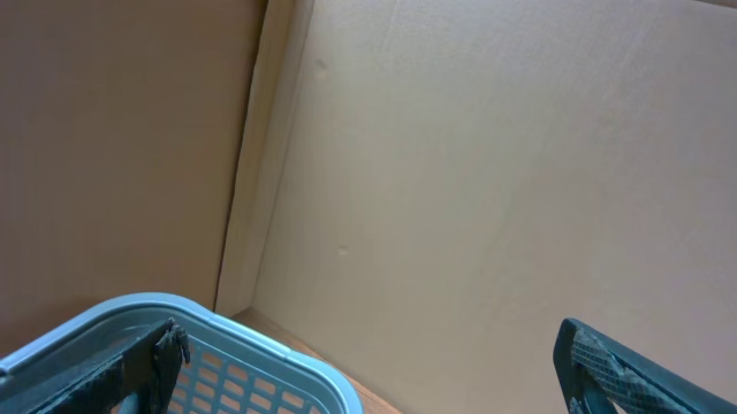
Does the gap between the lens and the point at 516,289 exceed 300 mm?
Yep
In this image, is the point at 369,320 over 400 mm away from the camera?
Yep
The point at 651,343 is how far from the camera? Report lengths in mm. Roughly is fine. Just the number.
513
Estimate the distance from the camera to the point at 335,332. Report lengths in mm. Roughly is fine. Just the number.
784
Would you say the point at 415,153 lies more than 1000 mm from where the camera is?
Nope
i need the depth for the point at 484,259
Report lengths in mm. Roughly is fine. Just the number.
603
